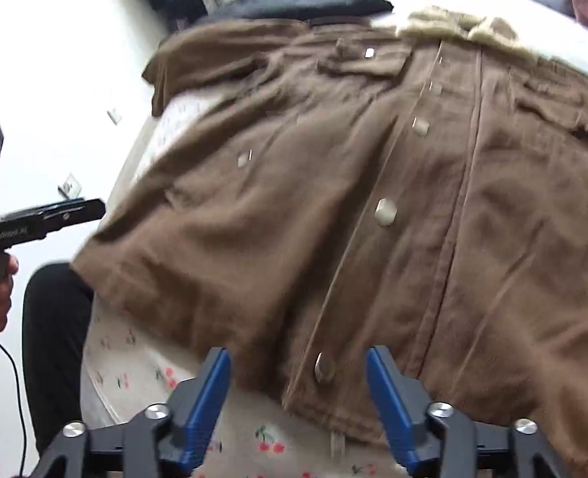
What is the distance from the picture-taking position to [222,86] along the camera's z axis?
0.430 metres

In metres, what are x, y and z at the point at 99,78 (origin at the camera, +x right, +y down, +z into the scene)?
(-0.889, -0.771, 1.045)

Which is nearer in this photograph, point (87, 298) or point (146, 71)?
point (87, 298)

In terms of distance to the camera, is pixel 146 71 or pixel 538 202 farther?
pixel 146 71

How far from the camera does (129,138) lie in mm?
1215

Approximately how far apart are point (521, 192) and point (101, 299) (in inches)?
13.89

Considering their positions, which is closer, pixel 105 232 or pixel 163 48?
pixel 105 232

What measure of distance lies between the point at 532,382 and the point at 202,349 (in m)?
0.193

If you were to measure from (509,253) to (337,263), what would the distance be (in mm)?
117

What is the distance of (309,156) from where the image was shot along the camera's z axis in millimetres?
240

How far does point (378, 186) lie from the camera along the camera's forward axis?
21.6 centimetres

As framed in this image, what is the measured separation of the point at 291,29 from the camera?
0.480 m

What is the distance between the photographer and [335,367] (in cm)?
14.9

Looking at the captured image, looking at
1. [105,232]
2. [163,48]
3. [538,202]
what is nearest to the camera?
[538,202]

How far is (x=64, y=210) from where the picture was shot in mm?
188

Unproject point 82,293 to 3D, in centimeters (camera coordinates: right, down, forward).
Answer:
(-25.9, 5.9, 30.1)

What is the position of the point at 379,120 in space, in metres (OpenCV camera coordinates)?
(0.078, -0.112, 0.261)

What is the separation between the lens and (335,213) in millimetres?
204

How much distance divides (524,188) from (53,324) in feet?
1.604

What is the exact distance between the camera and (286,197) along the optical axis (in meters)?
0.217

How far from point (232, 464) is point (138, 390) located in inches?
3.35

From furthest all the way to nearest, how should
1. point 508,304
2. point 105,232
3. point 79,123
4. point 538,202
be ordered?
point 79,123, point 105,232, point 538,202, point 508,304

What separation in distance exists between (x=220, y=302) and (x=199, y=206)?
92 mm
